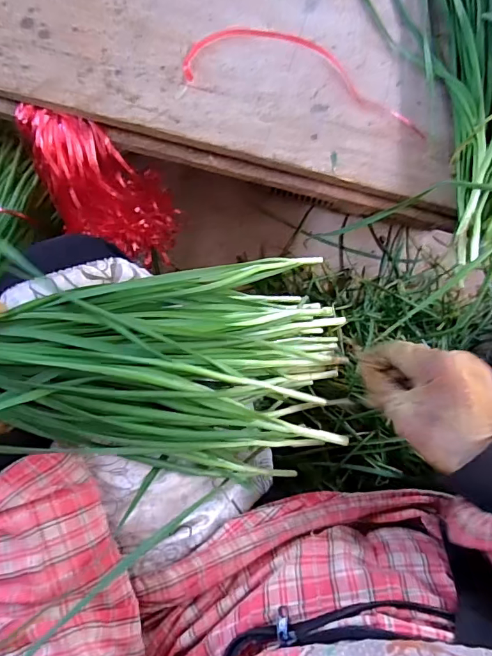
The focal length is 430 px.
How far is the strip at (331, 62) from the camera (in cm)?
42.5
